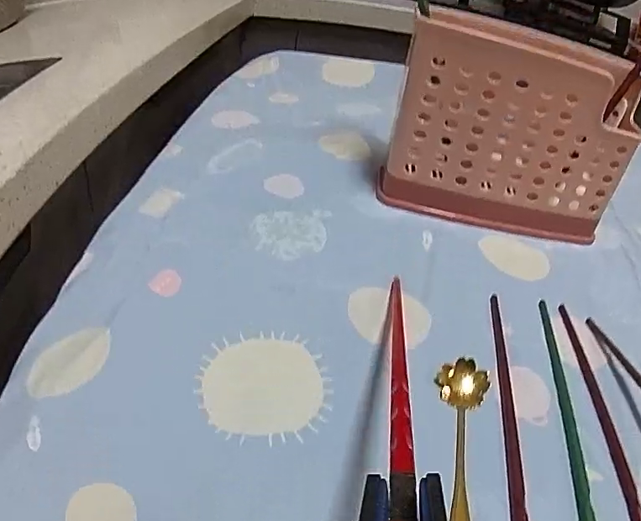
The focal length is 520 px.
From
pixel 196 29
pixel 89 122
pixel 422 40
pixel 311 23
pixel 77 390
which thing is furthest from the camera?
pixel 311 23

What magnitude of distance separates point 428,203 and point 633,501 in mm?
253

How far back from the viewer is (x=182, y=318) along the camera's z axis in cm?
27.6

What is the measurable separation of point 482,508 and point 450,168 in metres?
0.24

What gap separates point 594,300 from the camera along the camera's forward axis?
12.87 inches

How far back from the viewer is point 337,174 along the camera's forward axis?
0.41m

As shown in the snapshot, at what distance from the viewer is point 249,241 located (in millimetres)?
333

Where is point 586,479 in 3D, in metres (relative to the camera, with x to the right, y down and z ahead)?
(0.130, 0.105, 0.213)

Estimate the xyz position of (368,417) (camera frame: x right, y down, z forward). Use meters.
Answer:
(0.022, 0.075, 0.240)

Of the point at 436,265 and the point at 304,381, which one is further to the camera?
the point at 436,265

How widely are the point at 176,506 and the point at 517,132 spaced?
0.31 meters

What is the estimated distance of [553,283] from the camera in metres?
0.33

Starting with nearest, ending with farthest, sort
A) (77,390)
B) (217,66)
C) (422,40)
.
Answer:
(77,390) < (422,40) < (217,66)

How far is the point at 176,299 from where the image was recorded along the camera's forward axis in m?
0.29

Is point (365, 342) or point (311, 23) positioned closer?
point (365, 342)

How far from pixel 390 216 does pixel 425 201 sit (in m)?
0.03

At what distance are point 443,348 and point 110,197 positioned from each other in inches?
13.75

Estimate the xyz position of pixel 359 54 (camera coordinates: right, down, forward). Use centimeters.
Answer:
(5.5, -34.9, 82.2)

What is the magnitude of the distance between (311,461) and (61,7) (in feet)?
2.75

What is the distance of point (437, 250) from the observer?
34.7cm

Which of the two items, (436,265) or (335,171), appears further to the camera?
(335,171)

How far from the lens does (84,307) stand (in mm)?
279

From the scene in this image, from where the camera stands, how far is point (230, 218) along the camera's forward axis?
13.79 inches
